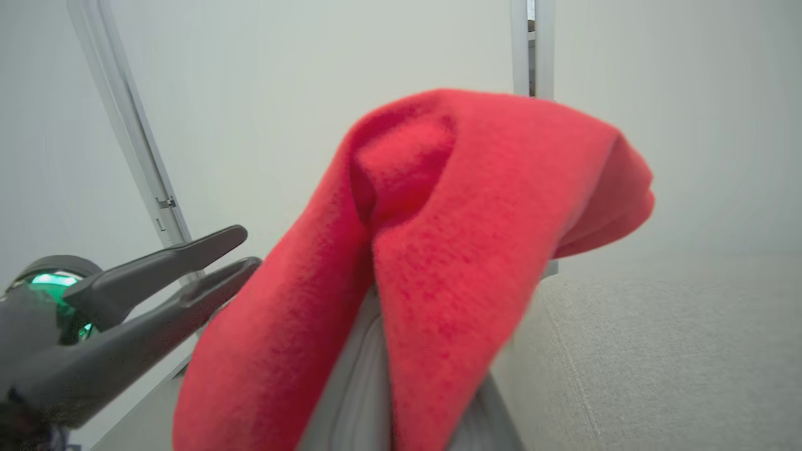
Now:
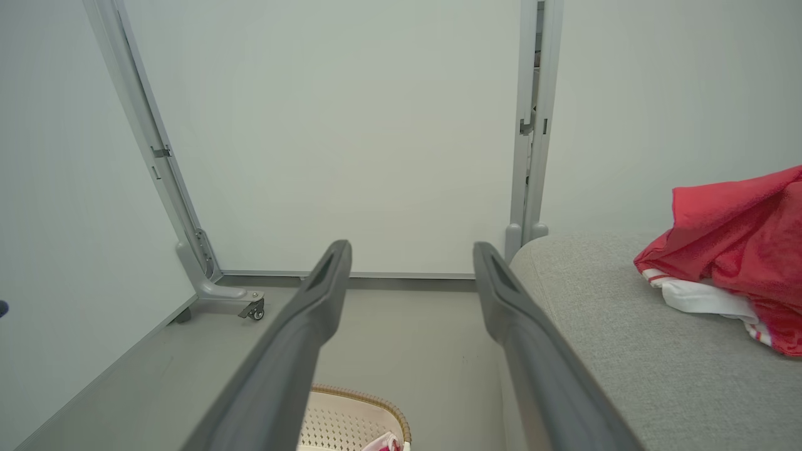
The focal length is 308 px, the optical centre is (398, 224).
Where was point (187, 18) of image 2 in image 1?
[190, 75]
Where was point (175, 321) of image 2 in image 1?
[180, 374]
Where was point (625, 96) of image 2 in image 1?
[624, 125]
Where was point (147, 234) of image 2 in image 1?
hidden
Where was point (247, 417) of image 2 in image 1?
on the gripper
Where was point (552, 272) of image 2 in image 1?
[567, 318]
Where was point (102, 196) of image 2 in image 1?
[106, 252]
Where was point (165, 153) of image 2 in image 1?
[170, 203]
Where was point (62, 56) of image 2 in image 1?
[68, 118]
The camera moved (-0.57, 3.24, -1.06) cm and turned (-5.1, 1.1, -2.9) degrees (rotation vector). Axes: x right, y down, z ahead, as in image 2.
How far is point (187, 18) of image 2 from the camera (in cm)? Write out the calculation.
Same point in image 1: (190, 75)
Lens distortion: small
Corrected for the turn = (190, 75) rotated by (5.1, -1.1, 2.9) degrees = (179, 26)
Shift in x = 179 - 187 = -8 px, too small to triangulate
Depth ≈ 72.9 cm
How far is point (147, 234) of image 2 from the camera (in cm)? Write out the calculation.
Same point in image 1: hidden, so can't triangulate
Depth ≈ 78.0 cm
